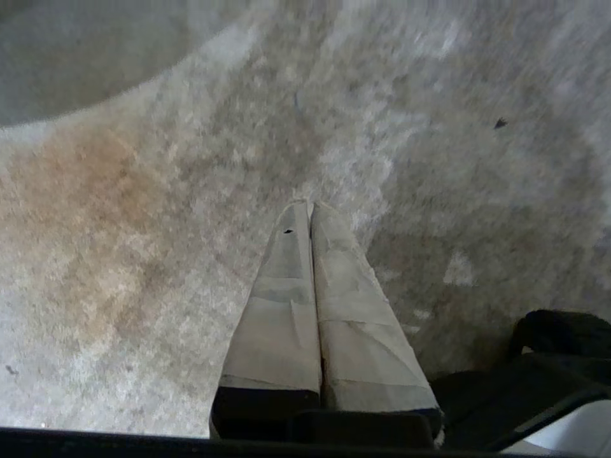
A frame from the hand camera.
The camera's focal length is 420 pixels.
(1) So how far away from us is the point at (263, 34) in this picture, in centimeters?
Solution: 49.2 cm or so.
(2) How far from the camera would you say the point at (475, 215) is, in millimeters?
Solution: It's roughly 536 mm from the lens.
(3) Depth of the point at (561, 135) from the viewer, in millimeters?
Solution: 530 mm, roughly.
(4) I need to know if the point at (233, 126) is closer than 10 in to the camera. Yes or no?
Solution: no
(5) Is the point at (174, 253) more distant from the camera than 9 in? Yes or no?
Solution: yes
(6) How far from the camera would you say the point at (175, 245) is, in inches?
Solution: 20.3 in.
